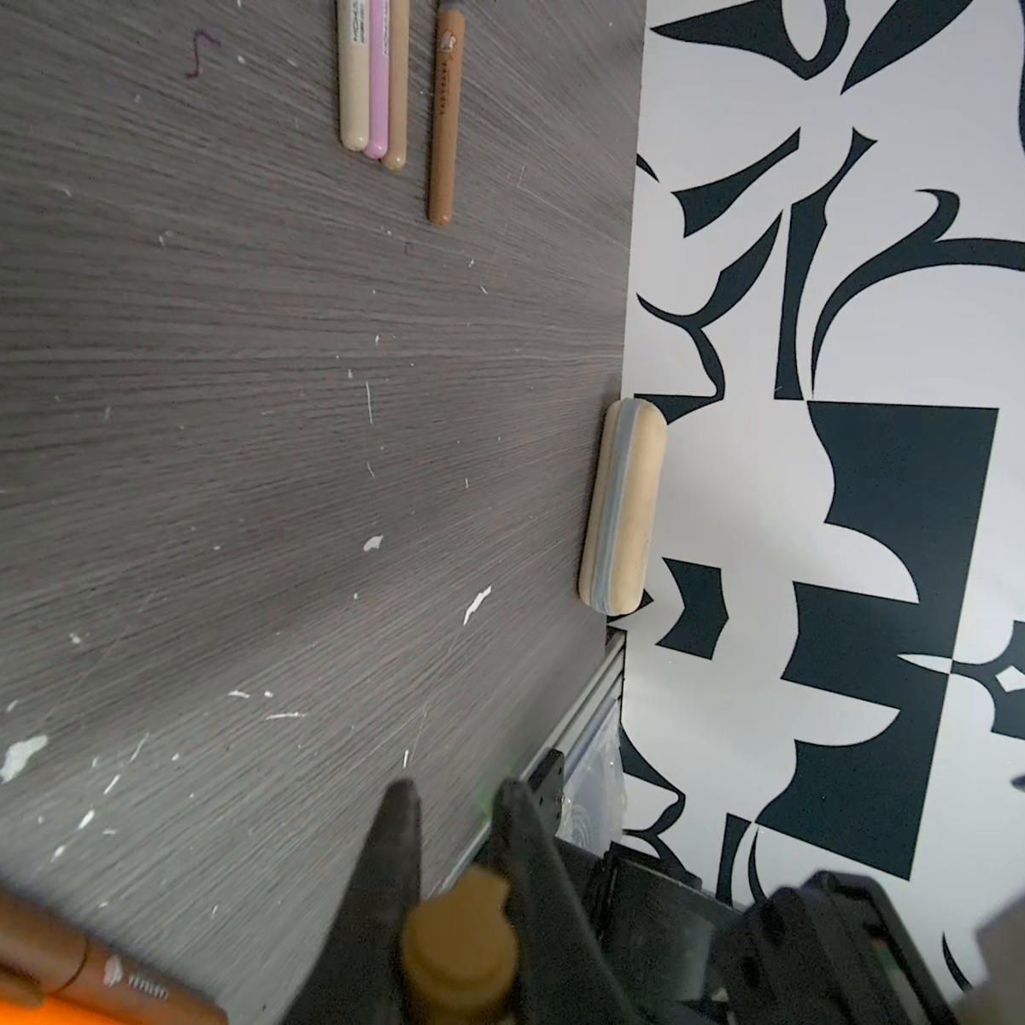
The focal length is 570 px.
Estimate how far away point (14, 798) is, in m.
0.14
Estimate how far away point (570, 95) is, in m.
0.38
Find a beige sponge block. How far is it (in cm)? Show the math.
Pixel: (637, 429)
Edges: (592, 501), (654, 511)
Apparent size = √((654 − 592)² + (511 − 501)²) = 63 px
Real size ≈ 5.5 cm
Depth = focal length × real size / apparent size = 570 × 5.5 / 63 = 49.8 cm
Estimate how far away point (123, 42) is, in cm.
14.4
